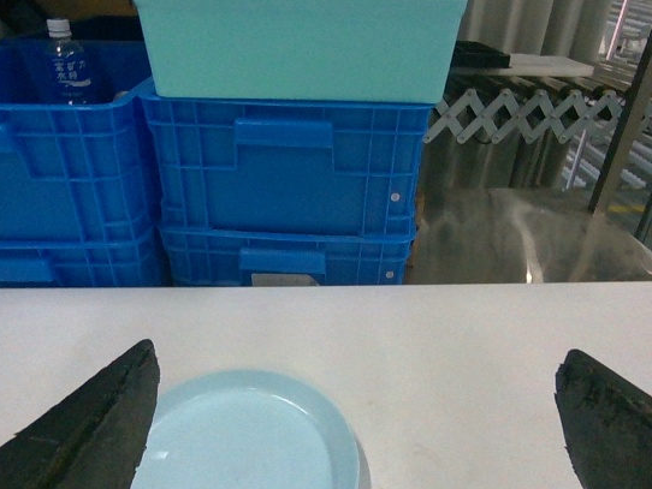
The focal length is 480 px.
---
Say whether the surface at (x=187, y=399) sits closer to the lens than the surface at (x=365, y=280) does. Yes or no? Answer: Yes
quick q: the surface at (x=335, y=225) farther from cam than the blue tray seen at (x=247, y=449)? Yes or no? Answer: Yes
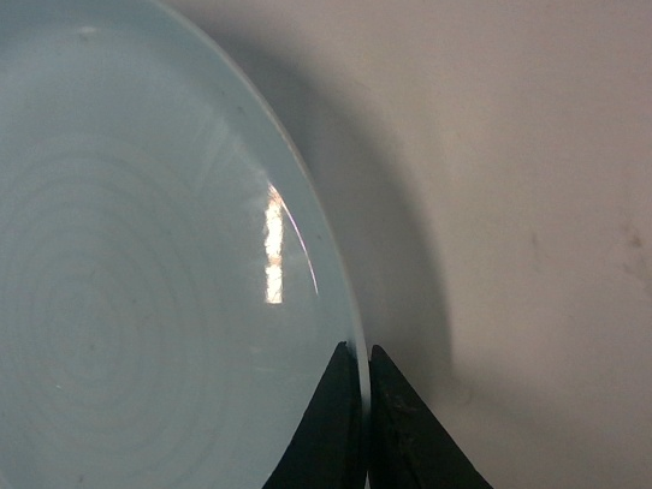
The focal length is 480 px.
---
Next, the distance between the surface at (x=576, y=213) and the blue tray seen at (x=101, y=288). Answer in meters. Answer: Straight line: 0.11 metres.
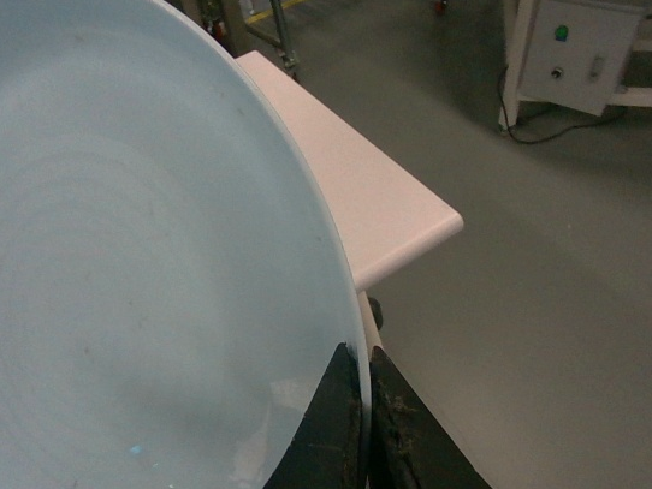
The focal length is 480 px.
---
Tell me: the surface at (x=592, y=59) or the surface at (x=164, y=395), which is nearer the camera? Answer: It looks like the surface at (x=164, y=395) is nearer.
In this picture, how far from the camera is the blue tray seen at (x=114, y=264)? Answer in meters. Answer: Approximately 0.13 metres.
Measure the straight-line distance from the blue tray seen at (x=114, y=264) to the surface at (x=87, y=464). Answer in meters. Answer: I get 0.06 metres.
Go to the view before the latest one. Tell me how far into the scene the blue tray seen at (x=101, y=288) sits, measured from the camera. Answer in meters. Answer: I'd say 0.12 metres.
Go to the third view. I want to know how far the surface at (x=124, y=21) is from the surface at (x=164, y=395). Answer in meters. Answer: 0.09 metres or so.
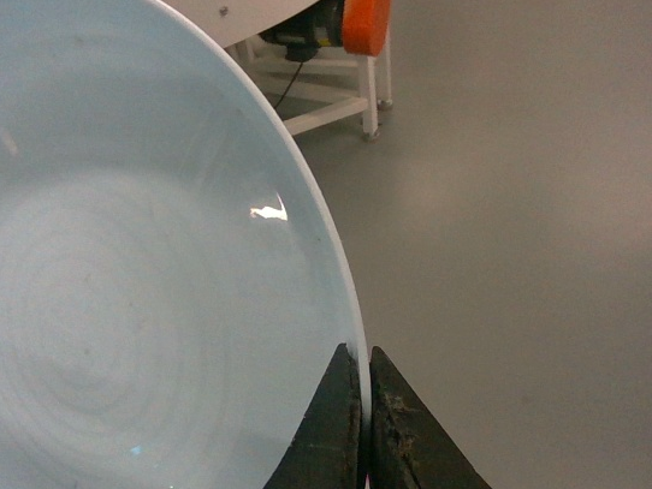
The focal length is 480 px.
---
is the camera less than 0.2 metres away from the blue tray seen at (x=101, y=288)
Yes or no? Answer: Yes
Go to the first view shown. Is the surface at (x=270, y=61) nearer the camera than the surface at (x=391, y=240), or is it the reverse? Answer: It looks like the surface at (x=270, y=61) is nearer.
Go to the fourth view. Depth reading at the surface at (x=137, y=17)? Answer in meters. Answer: The depth is 0.10 metres.
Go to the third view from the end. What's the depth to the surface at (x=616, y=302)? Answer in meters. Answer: Its depth is about 0.09 metres.
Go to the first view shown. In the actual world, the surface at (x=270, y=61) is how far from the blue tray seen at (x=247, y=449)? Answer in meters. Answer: Straight line: 0.36 metres.
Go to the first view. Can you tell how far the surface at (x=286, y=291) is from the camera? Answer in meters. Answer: I'd estimate 0.56 metres.
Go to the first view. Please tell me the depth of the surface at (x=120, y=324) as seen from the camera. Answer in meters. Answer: 0.49 metres or so.
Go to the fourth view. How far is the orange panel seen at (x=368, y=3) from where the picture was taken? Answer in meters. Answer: Around 1.25 metres.
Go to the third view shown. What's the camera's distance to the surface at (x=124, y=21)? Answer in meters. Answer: I'd say 0.11 metres.
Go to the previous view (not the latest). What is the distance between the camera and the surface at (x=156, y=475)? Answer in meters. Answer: Approximately 0.13 metres.
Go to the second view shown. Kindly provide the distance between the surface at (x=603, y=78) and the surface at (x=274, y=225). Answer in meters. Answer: Approximately 0.07 metres.
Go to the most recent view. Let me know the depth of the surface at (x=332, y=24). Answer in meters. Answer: Close to 1.30 metres.
